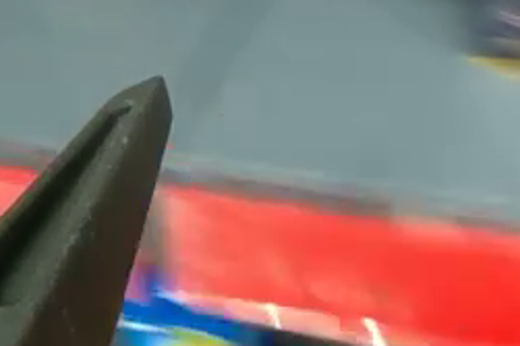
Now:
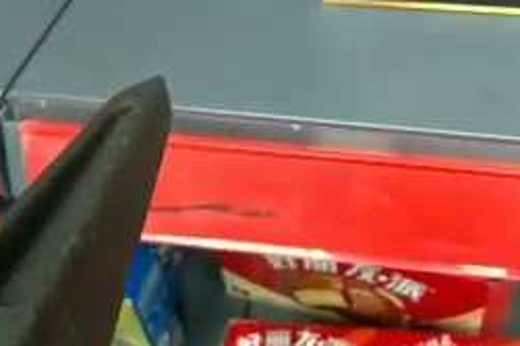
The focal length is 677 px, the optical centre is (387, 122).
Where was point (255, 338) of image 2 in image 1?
out of view
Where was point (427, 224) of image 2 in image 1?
out of view
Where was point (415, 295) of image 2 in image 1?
out of view
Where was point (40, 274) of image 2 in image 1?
on the gripper
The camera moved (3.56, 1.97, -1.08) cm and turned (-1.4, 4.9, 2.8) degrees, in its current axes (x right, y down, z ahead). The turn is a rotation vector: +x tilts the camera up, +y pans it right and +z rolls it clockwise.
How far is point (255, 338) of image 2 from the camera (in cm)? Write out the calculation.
In image 1: out of view, so can't triangulate
Depth by eye ≈ 48.1 cm
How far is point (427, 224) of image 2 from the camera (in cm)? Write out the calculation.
In image 1: out of view, so can't triangulate
Depth by eye ≈ 23.0 cm
